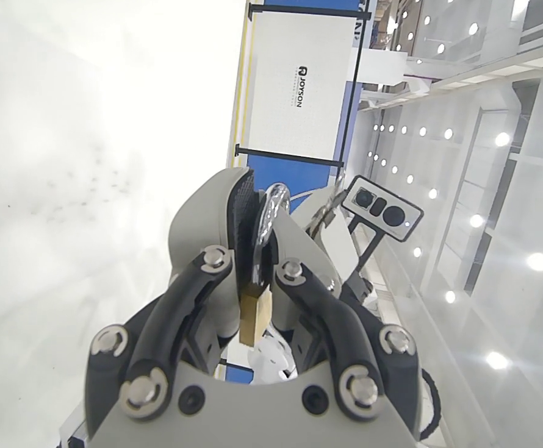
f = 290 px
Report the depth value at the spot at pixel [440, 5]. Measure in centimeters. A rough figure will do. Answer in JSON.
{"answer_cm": 553}
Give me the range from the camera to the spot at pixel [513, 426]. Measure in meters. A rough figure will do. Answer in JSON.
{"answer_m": 4.58}
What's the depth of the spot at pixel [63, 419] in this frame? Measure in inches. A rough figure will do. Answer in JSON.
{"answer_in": 12}
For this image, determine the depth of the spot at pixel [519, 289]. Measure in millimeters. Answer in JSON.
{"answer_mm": 4479}
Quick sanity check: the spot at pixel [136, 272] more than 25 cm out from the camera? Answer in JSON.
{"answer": true}
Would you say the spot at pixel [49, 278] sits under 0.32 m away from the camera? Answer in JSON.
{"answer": true}
